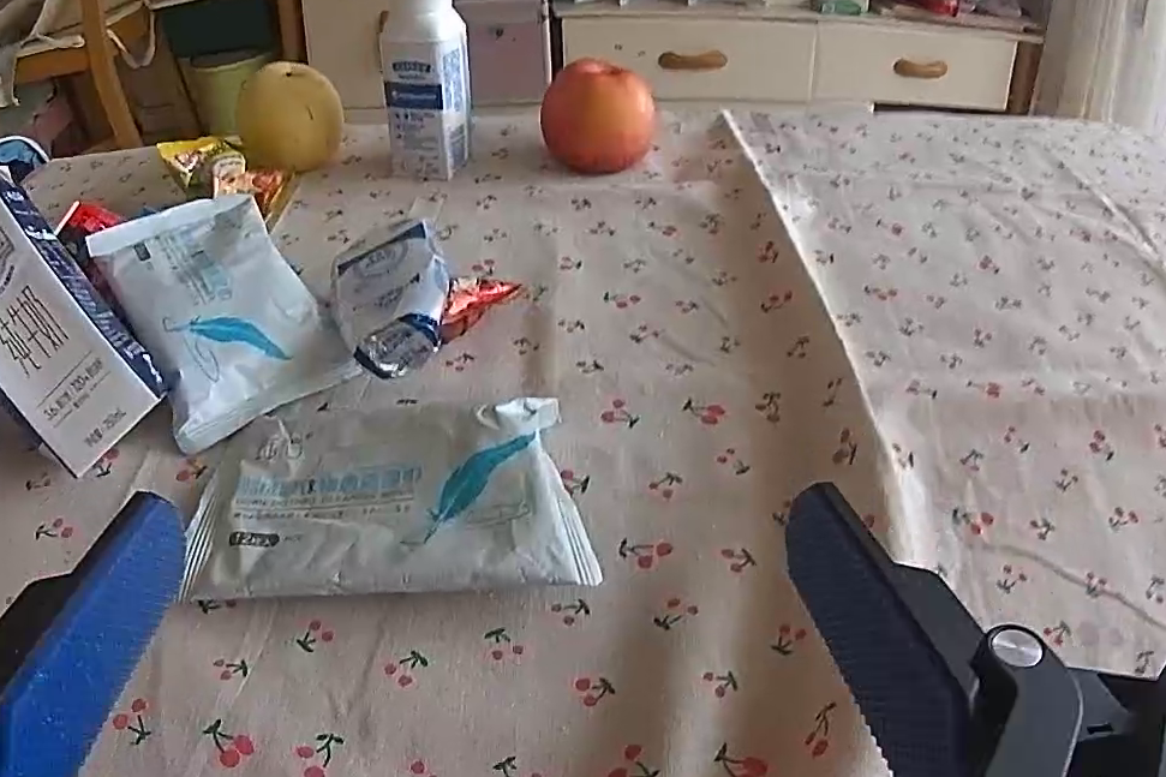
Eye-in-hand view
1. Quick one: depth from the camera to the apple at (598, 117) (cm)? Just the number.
46.0
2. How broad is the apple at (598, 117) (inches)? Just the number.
3.0
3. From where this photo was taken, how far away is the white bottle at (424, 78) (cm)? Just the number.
45.6
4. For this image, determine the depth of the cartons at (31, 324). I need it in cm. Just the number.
25.7
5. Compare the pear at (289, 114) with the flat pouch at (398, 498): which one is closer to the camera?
flat pouch
